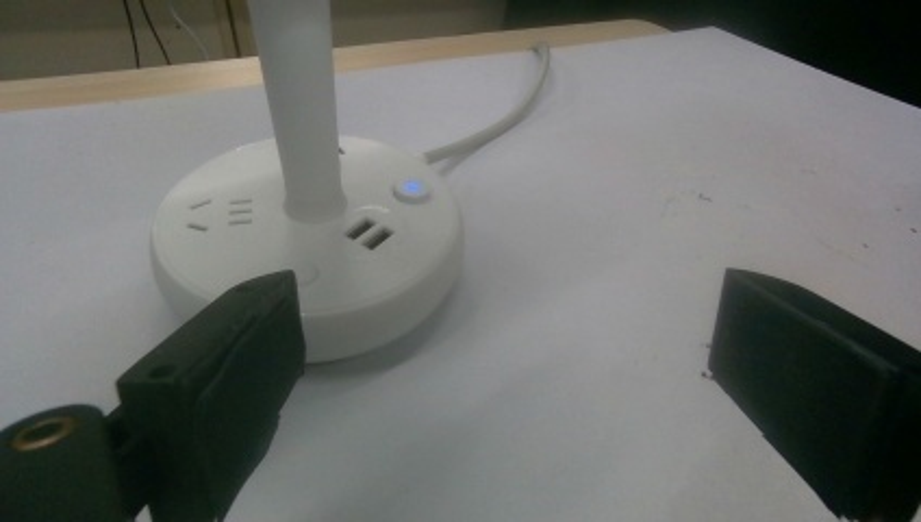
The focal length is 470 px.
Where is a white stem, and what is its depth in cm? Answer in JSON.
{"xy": [292, 31], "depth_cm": 13.4}
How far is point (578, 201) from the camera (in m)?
0.259
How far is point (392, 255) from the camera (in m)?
0.170
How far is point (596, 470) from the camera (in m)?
0.150
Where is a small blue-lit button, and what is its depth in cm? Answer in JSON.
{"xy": [411, 190], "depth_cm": 19.5}
